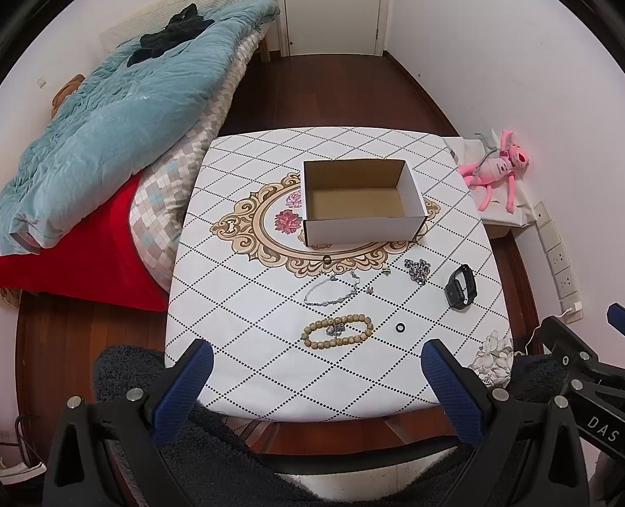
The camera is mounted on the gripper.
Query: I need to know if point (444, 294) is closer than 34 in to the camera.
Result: yes
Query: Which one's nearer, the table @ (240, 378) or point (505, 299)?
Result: The table @ (240, 378) is in front.
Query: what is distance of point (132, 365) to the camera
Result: Approximately 10.1 in.
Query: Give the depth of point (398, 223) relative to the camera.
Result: Looks like 13.8 in.
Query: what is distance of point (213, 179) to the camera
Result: 18.7 in, roughly.
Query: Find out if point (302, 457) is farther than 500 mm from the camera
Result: no
